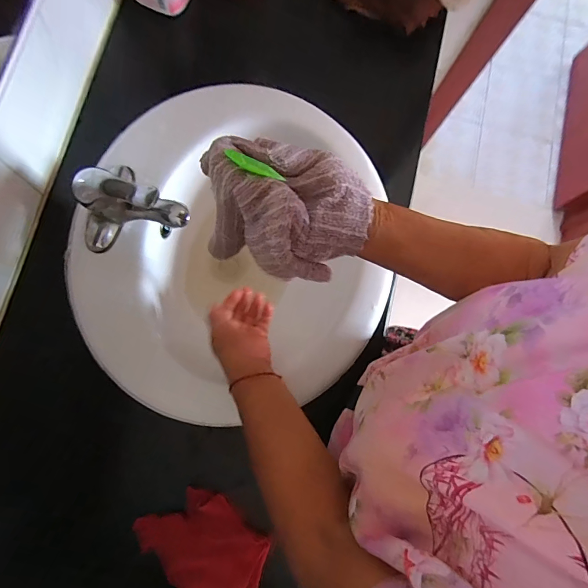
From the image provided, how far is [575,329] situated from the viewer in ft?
0.703

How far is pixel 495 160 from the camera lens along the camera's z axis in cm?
157.1

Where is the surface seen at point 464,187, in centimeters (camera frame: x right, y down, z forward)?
(69.1, -42.9, 155.2)

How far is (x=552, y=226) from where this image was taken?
5.168 ft

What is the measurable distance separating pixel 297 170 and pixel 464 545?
0.300m

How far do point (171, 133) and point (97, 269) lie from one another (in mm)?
228

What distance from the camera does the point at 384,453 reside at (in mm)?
244

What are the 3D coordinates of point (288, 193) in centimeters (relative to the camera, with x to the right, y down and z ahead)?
(-0.5, -7.8, 29.7)

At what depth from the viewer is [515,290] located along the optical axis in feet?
0.901

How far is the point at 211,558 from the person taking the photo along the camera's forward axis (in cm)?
44.5

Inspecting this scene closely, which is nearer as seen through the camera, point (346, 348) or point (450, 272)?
point (450, 272)

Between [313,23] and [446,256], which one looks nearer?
[446,256]

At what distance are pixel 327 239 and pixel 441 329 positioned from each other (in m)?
0.129

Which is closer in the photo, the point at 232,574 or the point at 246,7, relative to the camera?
the point at 232,574

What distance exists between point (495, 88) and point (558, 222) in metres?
0.650

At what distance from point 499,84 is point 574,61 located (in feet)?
1.051

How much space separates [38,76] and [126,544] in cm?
69.5

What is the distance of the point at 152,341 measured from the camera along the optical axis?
1.614ft

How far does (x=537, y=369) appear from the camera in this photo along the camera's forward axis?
22.3cm

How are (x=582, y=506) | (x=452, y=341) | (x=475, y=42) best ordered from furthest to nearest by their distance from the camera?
(x=475, y=42) > (x=452, y=341) > (x=582, y=506)

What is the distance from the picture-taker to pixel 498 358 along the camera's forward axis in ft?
0.807

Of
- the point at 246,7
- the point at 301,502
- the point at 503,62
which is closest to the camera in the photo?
the point at 301,502

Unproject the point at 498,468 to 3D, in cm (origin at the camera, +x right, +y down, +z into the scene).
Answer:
(10.2, 8.8, 18.4)
